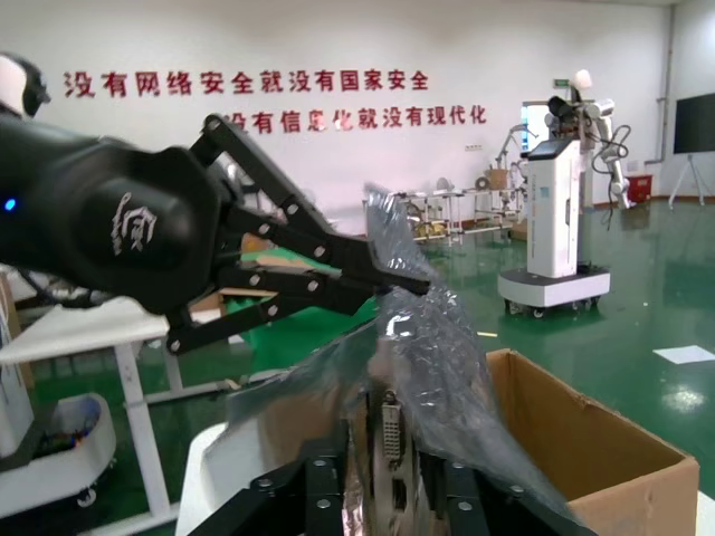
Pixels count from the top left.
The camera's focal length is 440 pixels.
### Based on this photo, what's the distance between point (45, 146) and point (97, 57) (meters)? Digits only.
5.53

### Estimate the distance from the camera to point (677, 87). In meters, please. Digits only.
6.29

### Say how far point (70, 117) is from point (95, 27). In meters, please. Digits only.
0.96

